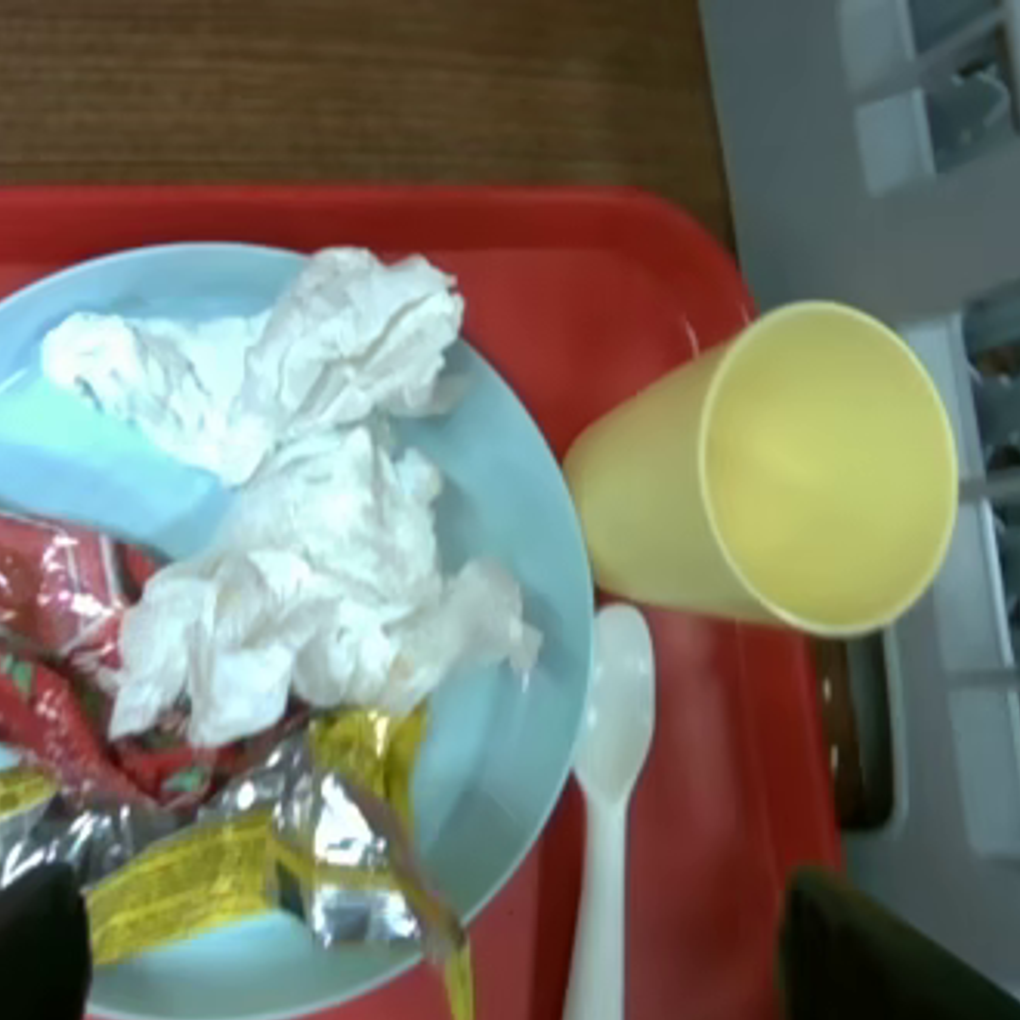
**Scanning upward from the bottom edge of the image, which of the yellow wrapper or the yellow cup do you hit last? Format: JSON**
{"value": "the yellow cup"}

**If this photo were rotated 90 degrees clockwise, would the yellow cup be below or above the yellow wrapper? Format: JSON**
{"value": "below"}

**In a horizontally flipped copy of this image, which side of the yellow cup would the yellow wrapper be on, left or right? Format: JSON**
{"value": "right"}

